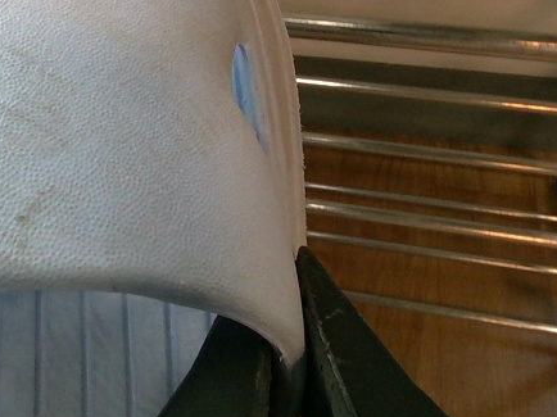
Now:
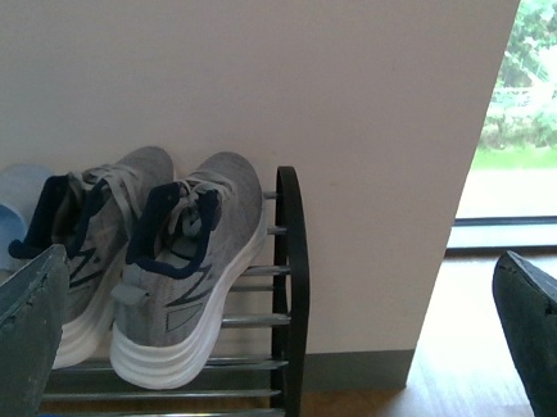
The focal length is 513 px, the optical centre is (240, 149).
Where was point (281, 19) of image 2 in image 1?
out of view
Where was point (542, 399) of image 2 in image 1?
on the gripper
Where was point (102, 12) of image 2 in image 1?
out of view
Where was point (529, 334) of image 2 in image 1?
on the gripper
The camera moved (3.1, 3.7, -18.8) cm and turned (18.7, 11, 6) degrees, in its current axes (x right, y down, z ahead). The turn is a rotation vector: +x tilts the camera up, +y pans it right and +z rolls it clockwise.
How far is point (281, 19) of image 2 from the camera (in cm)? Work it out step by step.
In image 1: out of view, so can't triangulate
Depth ≈ 54.1 cm
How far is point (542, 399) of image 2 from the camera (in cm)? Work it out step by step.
In image 1: it moves with the camera, so can't triangulate
Depth ≈ 8.5 cm
